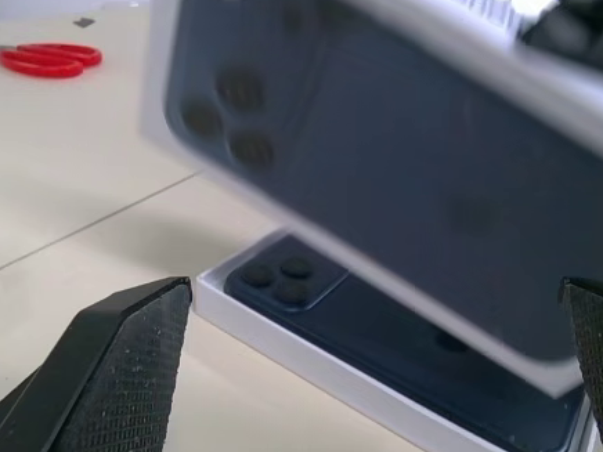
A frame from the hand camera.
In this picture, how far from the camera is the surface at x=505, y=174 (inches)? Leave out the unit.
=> 5.3
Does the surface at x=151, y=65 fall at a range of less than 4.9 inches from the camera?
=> no
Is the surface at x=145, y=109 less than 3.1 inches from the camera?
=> no
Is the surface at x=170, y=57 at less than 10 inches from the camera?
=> yes
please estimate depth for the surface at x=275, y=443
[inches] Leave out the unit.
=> 7.7
